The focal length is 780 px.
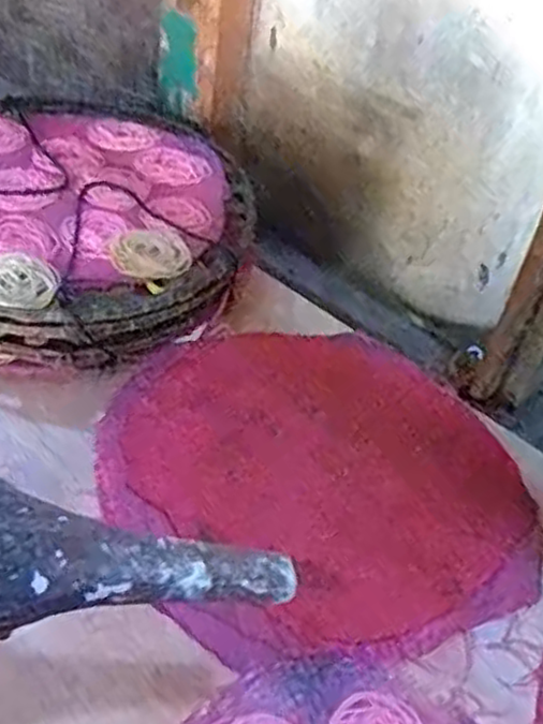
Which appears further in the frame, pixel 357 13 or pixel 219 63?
pixel 219 63

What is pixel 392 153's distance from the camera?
0.953 m

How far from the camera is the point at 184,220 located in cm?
84.7

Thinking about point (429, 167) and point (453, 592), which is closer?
point (453, 592)

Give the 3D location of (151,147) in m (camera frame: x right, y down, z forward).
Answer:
(-0.146, -0.261, 0.937)

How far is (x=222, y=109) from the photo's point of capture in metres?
1.060

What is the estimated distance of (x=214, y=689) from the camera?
1.890 feet

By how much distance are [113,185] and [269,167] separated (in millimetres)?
309

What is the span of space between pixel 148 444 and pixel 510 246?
463 mm

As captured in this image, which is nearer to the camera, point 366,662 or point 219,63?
point 366,662

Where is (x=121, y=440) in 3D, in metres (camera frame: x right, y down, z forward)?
(-0.142, 0.074, 0.731)

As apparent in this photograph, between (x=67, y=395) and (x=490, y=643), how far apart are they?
17.38 inches

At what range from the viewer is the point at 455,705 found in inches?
23.23

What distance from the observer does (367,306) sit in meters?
1.078

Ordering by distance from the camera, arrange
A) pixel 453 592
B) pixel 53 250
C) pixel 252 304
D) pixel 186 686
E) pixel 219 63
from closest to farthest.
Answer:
pixel 186 686
pixel 453 592
pixel 53 250
pixel 252 304
pixel 219 63

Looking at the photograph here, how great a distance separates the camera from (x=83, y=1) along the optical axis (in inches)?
51.33

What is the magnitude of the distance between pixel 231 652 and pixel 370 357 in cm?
38.6

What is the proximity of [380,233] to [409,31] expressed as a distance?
256 mm

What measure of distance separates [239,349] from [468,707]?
0.407m

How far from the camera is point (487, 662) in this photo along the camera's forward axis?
61.8 centimetres

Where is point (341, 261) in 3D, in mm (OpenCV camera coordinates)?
(97, -141, 1100)

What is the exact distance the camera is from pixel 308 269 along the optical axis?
3.514ft

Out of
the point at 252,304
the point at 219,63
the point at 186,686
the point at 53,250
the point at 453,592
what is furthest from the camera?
the point at 219,63
